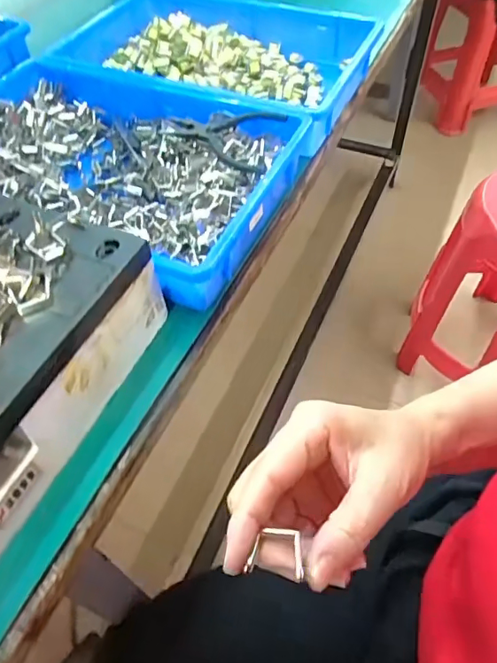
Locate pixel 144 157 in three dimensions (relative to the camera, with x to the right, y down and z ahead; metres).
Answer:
(-0.108, -0.182, 0.517)

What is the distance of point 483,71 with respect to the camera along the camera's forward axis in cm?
173.5

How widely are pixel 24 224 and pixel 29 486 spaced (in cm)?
18.8

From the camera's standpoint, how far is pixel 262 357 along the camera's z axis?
1.355m

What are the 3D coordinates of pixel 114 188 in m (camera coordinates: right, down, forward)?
(-0.137, -0.147, 0.509)

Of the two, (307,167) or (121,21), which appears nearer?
(307,167)

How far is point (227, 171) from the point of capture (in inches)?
18.55

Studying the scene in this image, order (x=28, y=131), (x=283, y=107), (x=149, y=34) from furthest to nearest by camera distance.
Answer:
(x=149, y=34)
(x=28, y=131)
(x=283, y=107)

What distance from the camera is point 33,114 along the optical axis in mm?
555

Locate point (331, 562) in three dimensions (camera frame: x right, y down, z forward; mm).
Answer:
(37, 102, 218)

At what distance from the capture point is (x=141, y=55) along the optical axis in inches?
24.64

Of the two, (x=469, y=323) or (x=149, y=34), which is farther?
(x=469, y=323)

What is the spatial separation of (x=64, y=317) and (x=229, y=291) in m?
0.174

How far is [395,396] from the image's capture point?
122.5 cm

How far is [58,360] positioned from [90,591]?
1.060ft

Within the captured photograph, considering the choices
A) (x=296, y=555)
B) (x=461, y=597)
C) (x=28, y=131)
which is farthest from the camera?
(x=28, y=131)

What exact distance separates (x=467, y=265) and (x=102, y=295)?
2.645 ft

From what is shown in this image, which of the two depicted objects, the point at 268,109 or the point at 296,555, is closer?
the point at 296,555

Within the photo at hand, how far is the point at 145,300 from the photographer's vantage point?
0.381 m

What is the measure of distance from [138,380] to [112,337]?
55mm

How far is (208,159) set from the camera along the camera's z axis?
1.598ft

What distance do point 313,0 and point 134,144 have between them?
1.051 m

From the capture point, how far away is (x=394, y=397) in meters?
1.221
